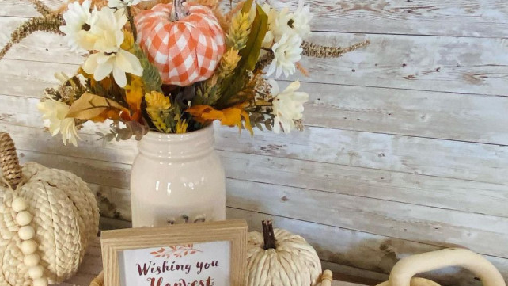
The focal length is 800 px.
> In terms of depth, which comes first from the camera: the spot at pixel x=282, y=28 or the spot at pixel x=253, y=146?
the spot at pixel x=282, y=28
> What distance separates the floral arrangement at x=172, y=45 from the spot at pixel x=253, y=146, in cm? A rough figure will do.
34 cm
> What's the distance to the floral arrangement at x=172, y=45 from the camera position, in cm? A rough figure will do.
76 cm
